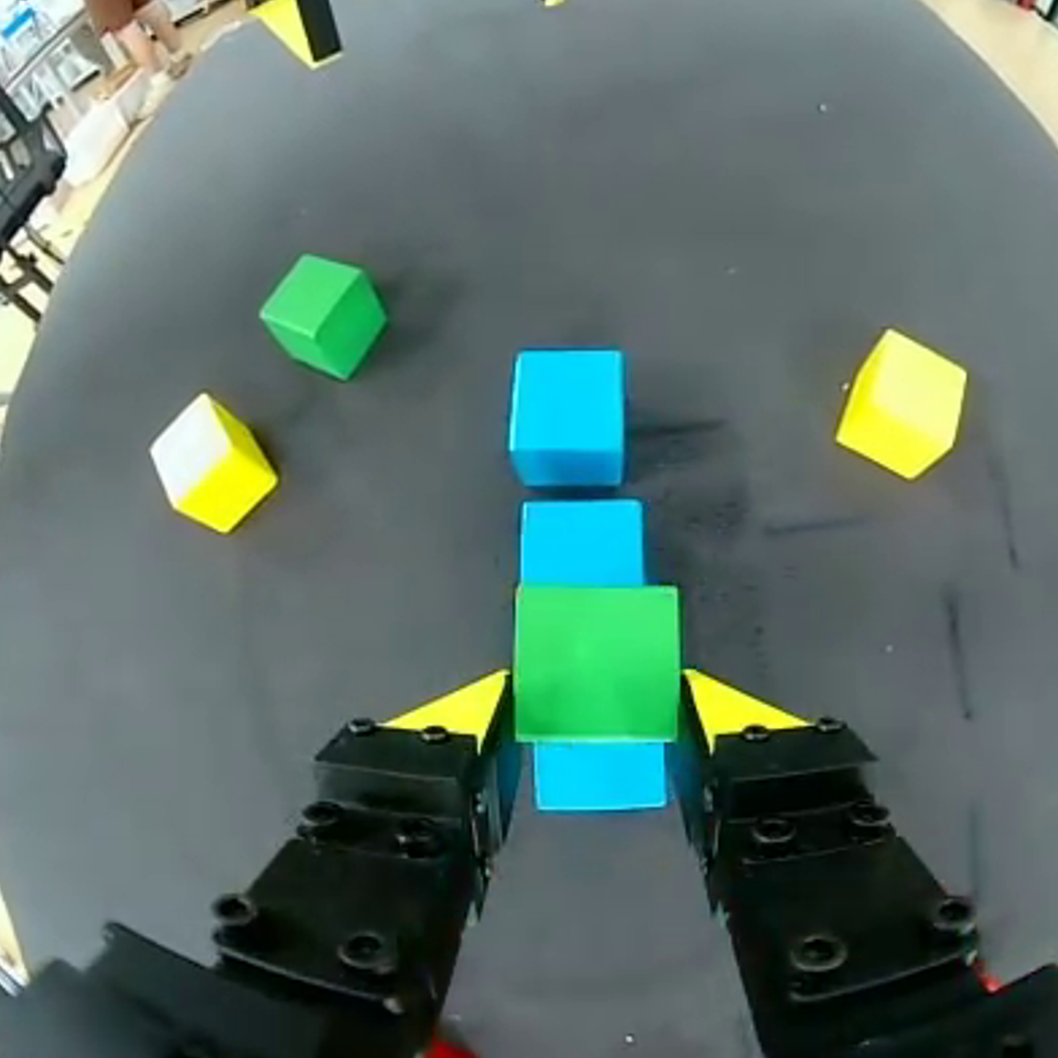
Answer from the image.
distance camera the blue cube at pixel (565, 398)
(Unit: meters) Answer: ~0.152 m
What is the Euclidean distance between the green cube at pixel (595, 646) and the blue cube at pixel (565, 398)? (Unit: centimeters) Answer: ~7.2 cm
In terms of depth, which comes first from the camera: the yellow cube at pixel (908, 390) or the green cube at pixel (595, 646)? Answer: the green cube
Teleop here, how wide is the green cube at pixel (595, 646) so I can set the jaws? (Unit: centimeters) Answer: ~3.1 cm
